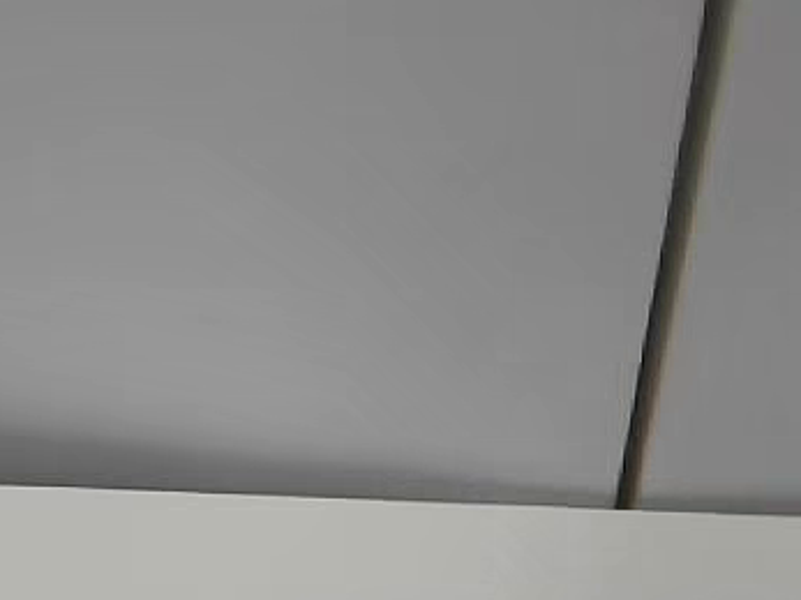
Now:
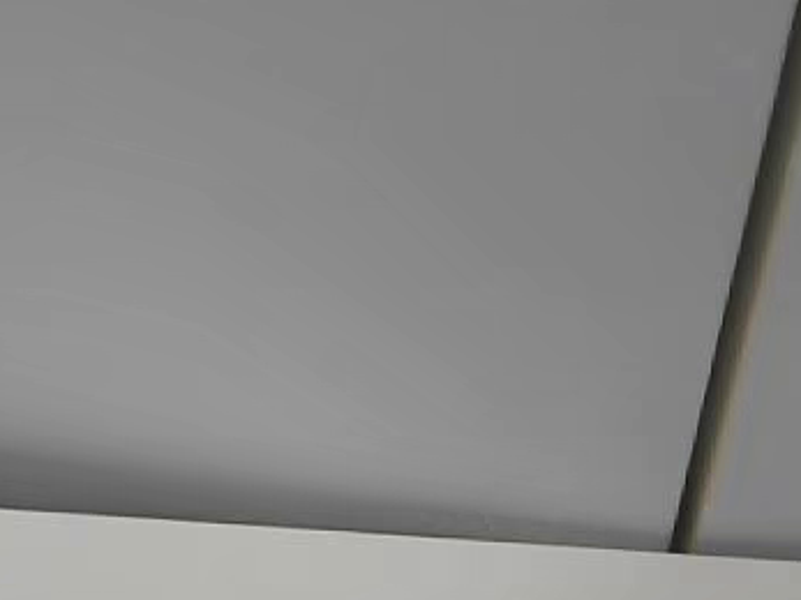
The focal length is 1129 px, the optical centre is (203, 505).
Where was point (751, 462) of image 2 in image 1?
[687, 422]
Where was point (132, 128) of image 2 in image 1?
[107, 118]
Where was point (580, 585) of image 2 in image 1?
[533, 540]
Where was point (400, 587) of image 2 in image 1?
[367, 547]
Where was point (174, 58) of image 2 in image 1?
[146, 53]
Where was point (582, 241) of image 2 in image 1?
[528, 218]
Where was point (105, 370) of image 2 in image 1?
[82, 350]
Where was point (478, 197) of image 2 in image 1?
[432, 179]
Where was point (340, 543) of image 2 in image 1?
[309, 508]
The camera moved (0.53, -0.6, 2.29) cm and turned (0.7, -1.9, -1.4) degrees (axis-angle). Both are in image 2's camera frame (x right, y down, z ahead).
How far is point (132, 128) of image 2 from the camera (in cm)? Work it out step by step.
Same point in image 1: (107, 118)
Lens distortion: small
With the camera's turn undone = (107, 118) rotated by (-0.7, 1.9, 1.4) degrees = (154, 132)
Disparity in x = 154 - 132 = 22 px
Pixels from centre = 154 - 203 = -49 px
Depth = (focal length × move right - pixels from centre × move ahead) / disparity = (1129 × 0.53 - (-49) × 2.29) / 22 = (598.37 - (-112.21)) / 22 = 710.58 / 22 = 32.3 cm
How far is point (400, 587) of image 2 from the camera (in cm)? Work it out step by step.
Same point in image 1: (367, 547)
Lens distortion: small
With the camera's turn undone = (367, 547) rotated by (-0.7, 1.9, 1.4) degrees = (404, 566)
Disparity in y = 566 - 587 = -21 px
Pixels from centre = 566 - 505 = 61 px
Depth = (focal length × move down - pixels from centre × move ahead) / disparity = (1129 × (-0.6) - 61 × 2.29) / (-21) = (-677.4 - 139.69) / (-21) = -817.09 / (-21) = 38.9 cm
